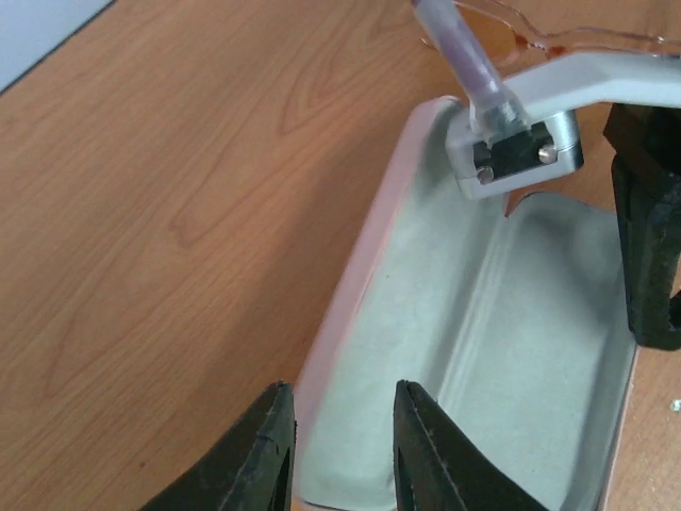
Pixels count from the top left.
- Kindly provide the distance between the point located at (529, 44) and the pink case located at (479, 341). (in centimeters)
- approx 16.5 centimeters
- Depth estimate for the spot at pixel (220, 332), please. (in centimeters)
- Close to 22.0 centimeters.
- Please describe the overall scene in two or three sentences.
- An open case with a pale grey-green interior and a pink rim lies on a brown wooden surface. Two dark, pointed gripper fingers extend from the bottom edge, while a white and black mechanical-looking object with a translucent, purplish tube-like part enters from the upper right. Part of a translucent amber object is also visible near the top right, and a pale grey area occupies the upper left corner.
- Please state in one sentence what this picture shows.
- A robotic gripper's dark fingers are positioned near an open case with a pale lining and a pink edge, which rests on a wooden surface beside other partly visible objects.
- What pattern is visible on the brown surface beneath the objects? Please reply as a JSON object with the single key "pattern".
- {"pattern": "wood grain"}
